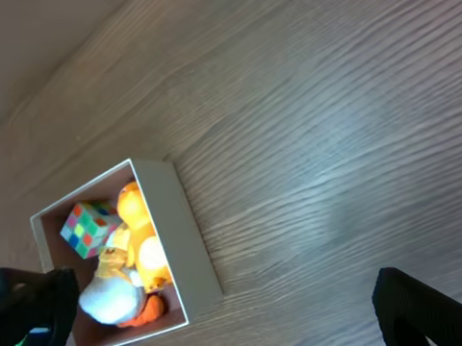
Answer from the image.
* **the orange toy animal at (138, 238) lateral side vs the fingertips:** left
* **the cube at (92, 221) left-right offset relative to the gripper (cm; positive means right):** -17.7
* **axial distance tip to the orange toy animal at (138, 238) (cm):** 24.6
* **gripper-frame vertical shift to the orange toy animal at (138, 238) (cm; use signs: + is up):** -16.6
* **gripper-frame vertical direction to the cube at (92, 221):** down
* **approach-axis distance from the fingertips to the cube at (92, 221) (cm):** 28.4
